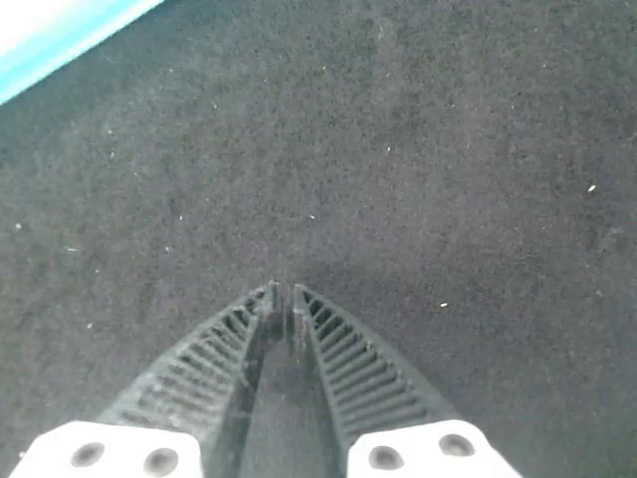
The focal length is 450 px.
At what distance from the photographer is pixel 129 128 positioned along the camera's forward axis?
0.157 metres

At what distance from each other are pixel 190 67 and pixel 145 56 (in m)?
0.016

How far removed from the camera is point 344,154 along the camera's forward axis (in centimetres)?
15.4

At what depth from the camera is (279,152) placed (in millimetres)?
155

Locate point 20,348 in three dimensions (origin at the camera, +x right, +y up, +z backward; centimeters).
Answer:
(-9.9, -3.9, -15.3)

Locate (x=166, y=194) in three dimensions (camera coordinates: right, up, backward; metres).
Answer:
(-0.050, 0.014, -0.155)

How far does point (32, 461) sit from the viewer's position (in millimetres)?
72

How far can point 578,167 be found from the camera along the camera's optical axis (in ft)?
0.496

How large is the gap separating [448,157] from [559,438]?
97 millimetres

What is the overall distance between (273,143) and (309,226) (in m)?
0.031

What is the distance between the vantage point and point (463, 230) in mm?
150

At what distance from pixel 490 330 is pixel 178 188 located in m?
0.114

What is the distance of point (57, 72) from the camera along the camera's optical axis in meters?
0.158

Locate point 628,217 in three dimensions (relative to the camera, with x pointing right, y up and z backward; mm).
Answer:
(104, 5, -149)

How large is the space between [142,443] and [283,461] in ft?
0.252

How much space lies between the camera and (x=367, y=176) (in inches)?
6.02

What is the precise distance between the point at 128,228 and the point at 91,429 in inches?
3.44

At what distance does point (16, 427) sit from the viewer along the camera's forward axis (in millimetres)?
151
